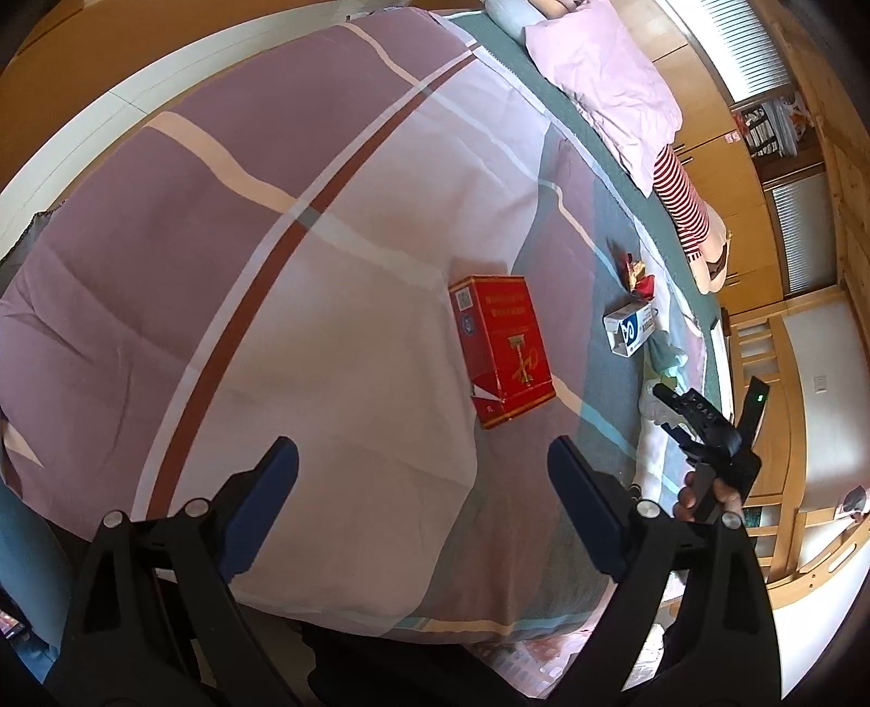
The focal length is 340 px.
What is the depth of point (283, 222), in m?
0.155
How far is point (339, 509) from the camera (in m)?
0.147
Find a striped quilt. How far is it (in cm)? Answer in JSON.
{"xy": [271, 271], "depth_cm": 14.9}
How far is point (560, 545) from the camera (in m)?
0.234
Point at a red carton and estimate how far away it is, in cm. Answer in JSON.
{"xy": [502, 351], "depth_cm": 19.5}
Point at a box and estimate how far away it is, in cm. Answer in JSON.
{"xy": [631, 326], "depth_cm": 32.8}
